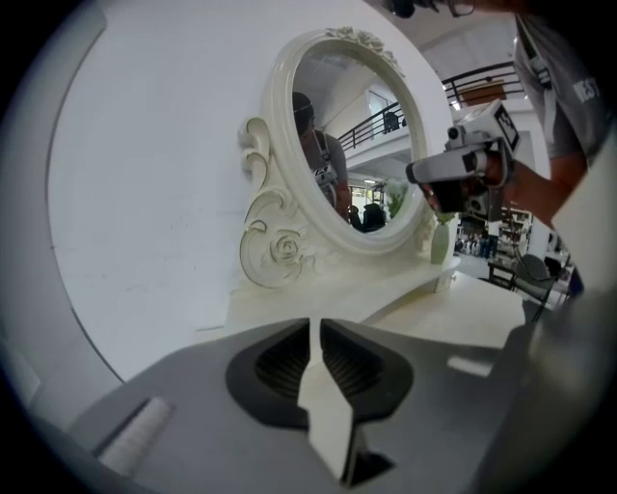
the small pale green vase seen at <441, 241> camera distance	0.391 metres
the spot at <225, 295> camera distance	0.278 metres
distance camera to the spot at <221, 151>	0.207 metres
